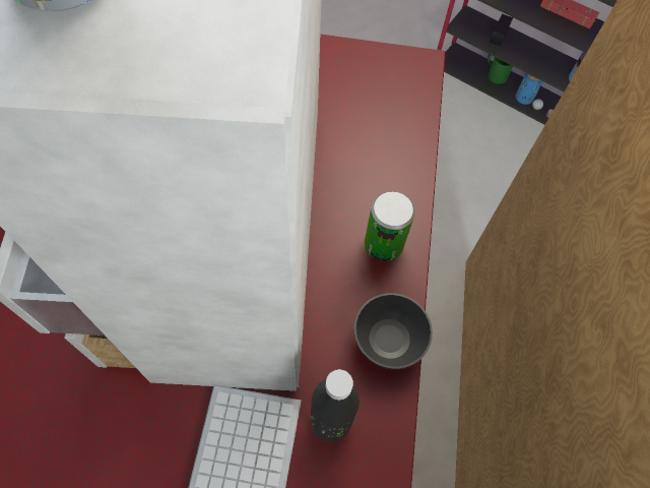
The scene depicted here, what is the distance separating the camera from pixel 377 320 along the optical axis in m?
0.938

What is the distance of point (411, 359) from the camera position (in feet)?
2.944

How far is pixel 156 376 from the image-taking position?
85.5cm

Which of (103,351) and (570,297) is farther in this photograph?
(570,297)

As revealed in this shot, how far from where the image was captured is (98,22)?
352 mm

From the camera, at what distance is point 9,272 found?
64.1 centimetres

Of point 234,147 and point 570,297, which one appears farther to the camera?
point 570,297

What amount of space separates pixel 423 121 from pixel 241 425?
632mm

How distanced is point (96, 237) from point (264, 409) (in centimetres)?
47.9

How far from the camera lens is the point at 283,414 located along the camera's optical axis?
86.0cm

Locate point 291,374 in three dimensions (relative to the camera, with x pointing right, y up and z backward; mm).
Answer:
(-44, -175, -806)

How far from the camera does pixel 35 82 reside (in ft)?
1.084

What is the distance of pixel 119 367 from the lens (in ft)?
2.952

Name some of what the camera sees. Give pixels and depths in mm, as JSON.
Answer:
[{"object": "bowl", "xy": [393, 330], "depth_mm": 935}, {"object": "can", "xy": [389, 226], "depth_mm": 884}, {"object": "bottle", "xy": [334, 407], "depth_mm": 710}]

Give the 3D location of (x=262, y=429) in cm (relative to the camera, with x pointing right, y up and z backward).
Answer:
(-8.9, -26.3, -85.3)

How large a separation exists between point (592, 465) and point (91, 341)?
73.6 cm

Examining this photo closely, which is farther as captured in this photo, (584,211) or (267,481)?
(584,211)

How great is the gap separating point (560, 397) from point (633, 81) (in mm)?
537
